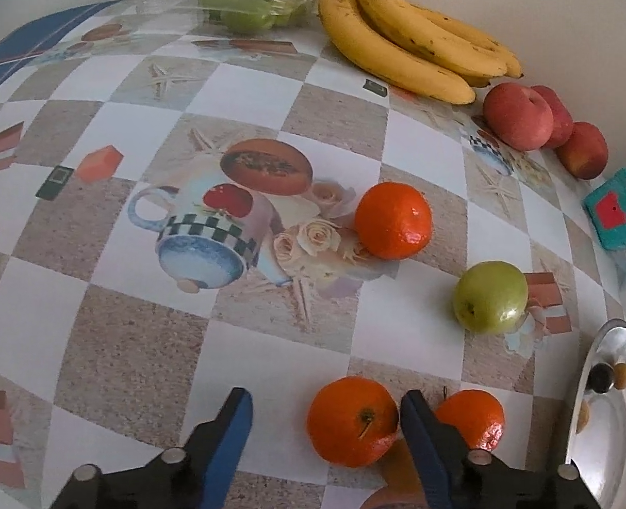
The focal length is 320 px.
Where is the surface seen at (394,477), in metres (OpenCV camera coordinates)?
(0.035, 0.093, 0.106)

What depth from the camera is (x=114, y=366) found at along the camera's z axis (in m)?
0.115

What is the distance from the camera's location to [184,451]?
0.225ft

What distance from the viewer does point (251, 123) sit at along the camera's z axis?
190mm

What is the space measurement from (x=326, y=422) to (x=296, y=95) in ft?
0.681

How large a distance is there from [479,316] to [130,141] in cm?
22.3

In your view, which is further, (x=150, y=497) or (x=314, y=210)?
(x=314, y=210)

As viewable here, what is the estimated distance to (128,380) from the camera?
0.374 ft

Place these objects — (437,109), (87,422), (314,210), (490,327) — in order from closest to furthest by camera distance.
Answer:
1. (87,422)
2. (490,327)
3. (314,210)
4. (437,109)

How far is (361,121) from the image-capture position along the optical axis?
21.2cm

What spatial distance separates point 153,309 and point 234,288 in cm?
4.0

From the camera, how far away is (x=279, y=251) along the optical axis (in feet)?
0.515

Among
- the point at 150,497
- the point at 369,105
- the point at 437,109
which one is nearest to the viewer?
the point at 150,497

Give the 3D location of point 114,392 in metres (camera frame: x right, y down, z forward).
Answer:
(-0.089, 0.056, 0.110)

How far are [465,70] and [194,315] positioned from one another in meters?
0.291

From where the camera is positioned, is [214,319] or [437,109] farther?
[437,109]

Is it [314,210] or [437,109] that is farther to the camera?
[437,109]

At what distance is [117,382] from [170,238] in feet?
0.240

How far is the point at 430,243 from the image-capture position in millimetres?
181

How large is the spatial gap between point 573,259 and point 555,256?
0.035 m

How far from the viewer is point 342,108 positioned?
0.703ft

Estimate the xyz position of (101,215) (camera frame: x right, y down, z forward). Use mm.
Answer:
(-114, -26, 144)

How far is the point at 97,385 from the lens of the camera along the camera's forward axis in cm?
10.9
